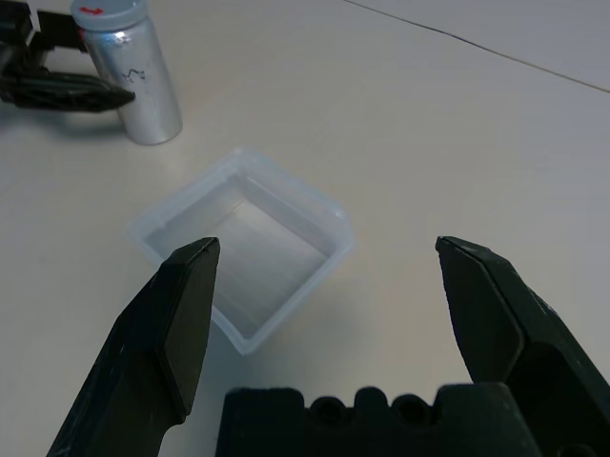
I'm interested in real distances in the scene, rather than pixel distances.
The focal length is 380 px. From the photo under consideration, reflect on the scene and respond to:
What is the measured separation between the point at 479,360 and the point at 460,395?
40 mm

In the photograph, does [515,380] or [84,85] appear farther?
[84,85]

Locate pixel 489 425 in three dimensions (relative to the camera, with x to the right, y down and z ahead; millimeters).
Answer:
(29, 30, 56)

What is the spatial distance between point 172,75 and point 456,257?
16.72 inches

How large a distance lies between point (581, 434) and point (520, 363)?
0.01 meters

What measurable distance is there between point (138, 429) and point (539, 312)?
0.09 metres

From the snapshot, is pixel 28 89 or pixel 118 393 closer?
pixel 118 393

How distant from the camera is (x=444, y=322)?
23.7 cm

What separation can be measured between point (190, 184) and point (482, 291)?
27.0cm

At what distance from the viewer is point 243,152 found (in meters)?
0.34

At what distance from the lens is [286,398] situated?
0.06 metres

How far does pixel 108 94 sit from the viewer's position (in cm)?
30.3

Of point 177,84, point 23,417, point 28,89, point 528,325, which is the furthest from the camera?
point 177,84

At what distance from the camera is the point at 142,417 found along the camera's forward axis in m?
0.07

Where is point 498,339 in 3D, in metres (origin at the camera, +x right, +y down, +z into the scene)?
(0.047, 0.026, 0.086)

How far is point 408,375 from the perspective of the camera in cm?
21.6

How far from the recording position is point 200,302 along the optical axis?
10.4 centimetres

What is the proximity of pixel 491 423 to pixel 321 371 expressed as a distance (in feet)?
0.57

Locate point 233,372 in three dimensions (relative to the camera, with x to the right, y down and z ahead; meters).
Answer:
(-0.038, 0.086, 0.221)

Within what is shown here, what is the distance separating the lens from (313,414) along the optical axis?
60mm

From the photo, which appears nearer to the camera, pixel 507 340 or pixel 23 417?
pixel 507 340

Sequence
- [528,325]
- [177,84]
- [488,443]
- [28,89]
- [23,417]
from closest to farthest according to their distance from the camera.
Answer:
1. [488,443]
2. [528,325]
3. [23,417]
4. [28,89]
5. [177,84]

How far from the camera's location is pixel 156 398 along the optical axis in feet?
0.26
